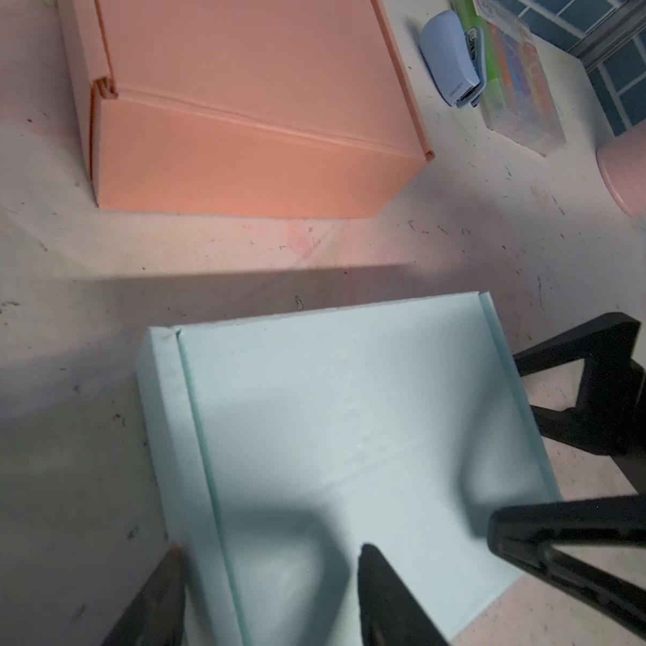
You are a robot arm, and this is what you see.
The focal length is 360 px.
Find the distance between the orange box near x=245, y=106 and the camera. No need to be exact.
=> 13cm
So if I just push forward from here, do I pass within 4cm of the orange box?
=> No
